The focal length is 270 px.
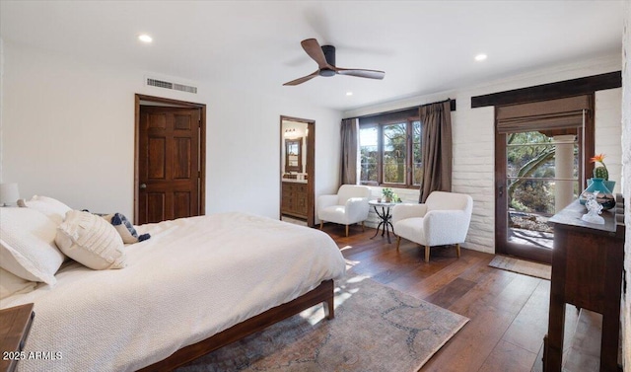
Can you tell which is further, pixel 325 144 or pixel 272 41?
pixel 325 144

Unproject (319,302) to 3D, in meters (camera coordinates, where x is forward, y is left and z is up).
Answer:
(2.05, -0.03, -0.88)

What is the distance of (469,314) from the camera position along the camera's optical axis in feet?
7.28

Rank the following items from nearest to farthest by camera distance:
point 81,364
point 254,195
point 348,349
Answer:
point 81,364 → point 348,349 → point 254,195

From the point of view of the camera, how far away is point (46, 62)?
2836 mm

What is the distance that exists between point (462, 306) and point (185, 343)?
2.19m

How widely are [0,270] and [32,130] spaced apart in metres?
2.46

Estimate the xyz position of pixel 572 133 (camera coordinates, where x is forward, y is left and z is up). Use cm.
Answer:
(322, -306, 62)

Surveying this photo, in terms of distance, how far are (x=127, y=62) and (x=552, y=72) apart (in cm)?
503

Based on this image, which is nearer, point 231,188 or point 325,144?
point 231,188

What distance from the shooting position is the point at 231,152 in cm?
416

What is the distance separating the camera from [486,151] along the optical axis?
3.81 m

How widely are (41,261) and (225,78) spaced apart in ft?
10.0

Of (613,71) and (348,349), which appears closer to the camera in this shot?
(348,349)

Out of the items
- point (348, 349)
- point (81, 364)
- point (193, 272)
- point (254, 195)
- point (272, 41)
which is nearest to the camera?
point (81, 364)

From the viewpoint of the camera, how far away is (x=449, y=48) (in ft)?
8.96

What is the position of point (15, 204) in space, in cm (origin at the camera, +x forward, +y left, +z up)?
(230, 256, -16)

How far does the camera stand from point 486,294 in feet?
8.45

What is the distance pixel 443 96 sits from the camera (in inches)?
167

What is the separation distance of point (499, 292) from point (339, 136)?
3.97 m

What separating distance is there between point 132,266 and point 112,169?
7.88 ft

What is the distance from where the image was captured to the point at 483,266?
10.8ft

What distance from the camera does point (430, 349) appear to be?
1.79 meters
